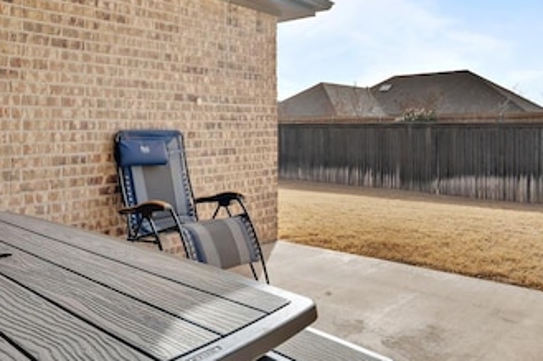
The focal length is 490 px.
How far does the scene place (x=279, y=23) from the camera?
20.2 feet

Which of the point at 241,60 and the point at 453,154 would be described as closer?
the point at 241,60

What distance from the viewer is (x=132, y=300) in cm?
122

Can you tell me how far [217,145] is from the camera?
16.4 ft

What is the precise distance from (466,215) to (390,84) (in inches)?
633

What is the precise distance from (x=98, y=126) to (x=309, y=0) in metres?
2.87

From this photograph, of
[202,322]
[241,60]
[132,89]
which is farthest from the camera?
[241,60]

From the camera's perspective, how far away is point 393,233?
19.5ft

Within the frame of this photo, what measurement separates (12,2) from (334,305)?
10.2 feet

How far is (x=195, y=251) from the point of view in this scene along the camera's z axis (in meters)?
3.05

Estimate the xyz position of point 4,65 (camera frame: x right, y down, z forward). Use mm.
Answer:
(-1868, -813, 3343)

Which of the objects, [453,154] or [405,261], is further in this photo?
[453,154]

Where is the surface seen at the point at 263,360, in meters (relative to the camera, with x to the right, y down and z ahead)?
(-0.02, 0.50, 1.41)

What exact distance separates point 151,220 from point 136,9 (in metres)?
1.88

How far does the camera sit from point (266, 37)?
5467 millimetres

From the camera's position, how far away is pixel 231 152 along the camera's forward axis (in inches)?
203

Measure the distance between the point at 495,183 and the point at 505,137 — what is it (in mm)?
861

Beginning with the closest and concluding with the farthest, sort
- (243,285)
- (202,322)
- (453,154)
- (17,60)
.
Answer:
(202,322) → (243,285) → (17,60) → (453,154)

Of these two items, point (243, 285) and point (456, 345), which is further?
point (456, 345)

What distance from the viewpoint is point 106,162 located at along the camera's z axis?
4.02 metres

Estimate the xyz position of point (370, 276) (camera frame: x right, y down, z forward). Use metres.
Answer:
(0.84, 0.79, 4.18)

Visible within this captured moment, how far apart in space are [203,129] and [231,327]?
392 cm

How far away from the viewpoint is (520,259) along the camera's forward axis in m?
4.74
